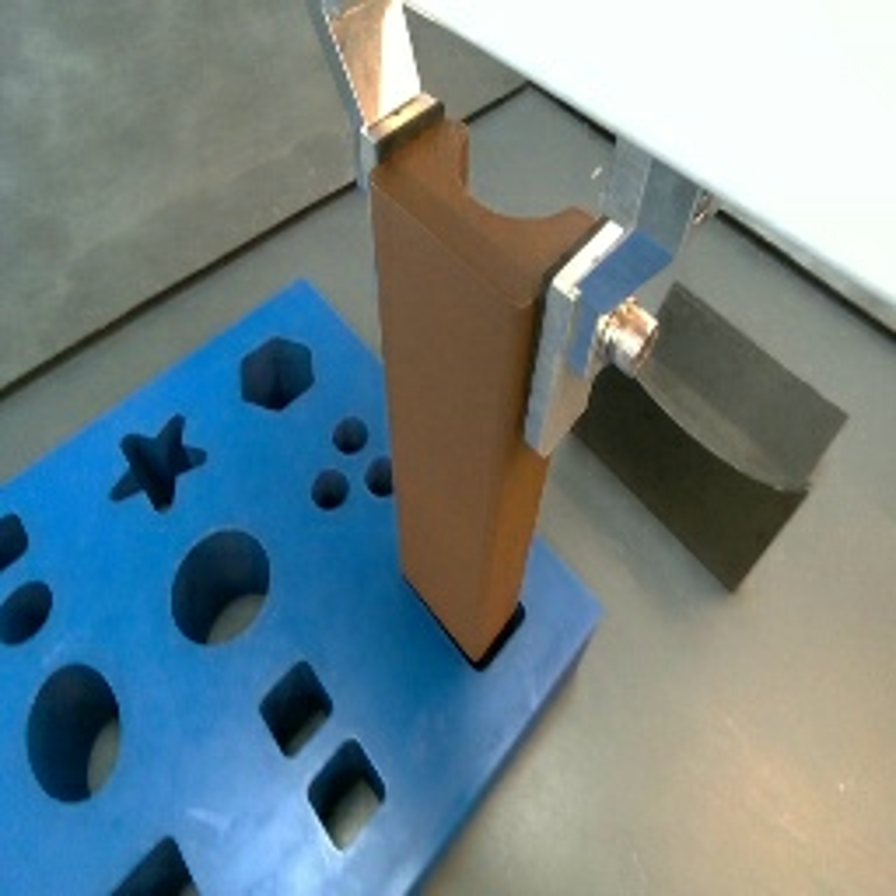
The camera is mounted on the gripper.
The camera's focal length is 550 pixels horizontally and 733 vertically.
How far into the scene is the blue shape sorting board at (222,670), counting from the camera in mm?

224

